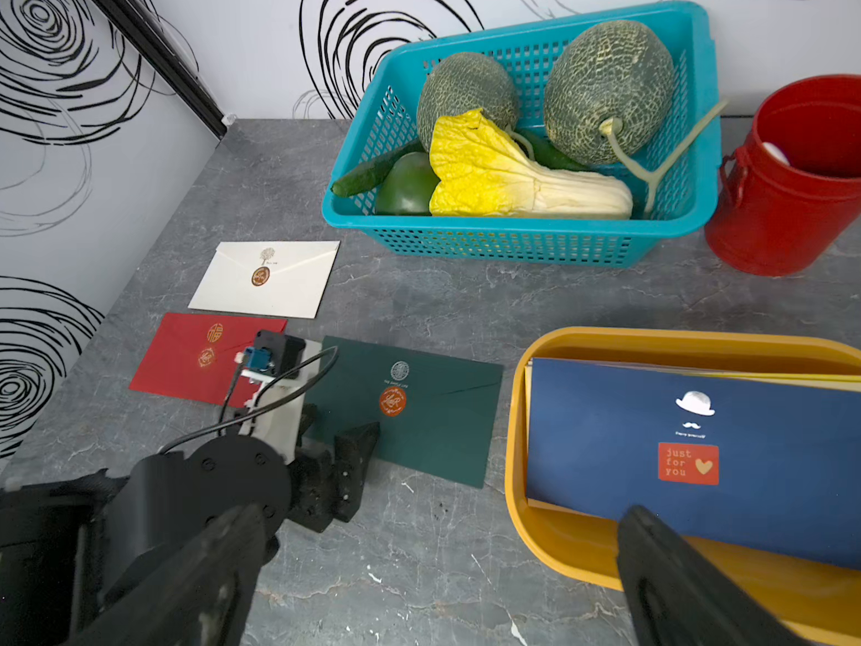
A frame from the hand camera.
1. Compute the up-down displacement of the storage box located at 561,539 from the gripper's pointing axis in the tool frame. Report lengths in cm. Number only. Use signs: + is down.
+18
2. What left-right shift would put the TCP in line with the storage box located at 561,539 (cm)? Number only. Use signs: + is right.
+9
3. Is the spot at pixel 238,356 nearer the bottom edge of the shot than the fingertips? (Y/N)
N
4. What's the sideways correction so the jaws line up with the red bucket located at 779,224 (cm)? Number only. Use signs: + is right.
+27
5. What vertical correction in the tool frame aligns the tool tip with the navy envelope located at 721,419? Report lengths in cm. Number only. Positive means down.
+9
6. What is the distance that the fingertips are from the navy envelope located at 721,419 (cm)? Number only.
25
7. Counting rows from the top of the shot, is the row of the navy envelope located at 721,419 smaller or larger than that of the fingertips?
smaller
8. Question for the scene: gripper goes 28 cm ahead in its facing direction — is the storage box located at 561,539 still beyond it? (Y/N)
N
